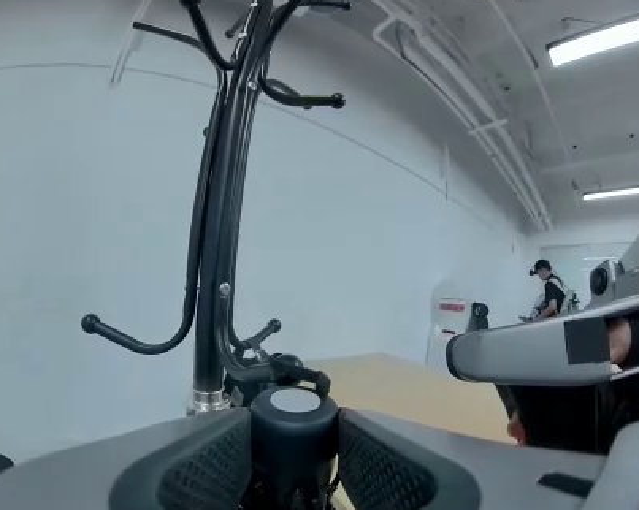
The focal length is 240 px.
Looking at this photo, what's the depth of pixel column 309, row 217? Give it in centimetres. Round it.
about 142 centimetres

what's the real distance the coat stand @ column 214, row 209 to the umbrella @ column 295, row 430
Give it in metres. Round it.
about 0.22 metres

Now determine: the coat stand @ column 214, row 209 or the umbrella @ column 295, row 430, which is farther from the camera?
the coat stand

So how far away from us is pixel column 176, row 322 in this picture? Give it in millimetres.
about 911 millimetres

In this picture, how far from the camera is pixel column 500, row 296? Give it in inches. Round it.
about 127 inches

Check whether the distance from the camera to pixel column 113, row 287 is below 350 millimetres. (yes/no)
no

